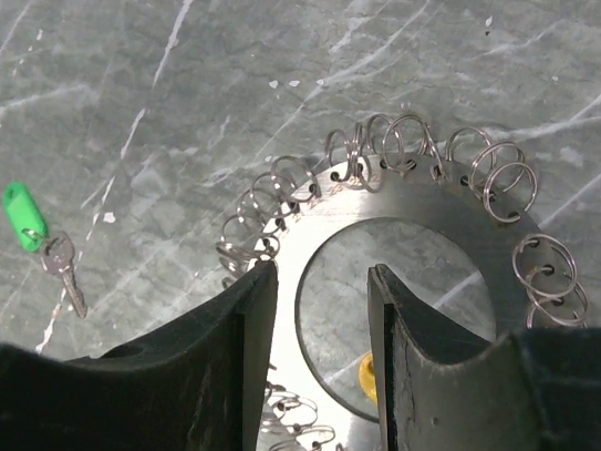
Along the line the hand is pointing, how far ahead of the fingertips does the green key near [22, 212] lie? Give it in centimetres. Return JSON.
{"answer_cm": 8.7}
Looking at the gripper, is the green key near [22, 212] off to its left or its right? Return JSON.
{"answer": "left"}
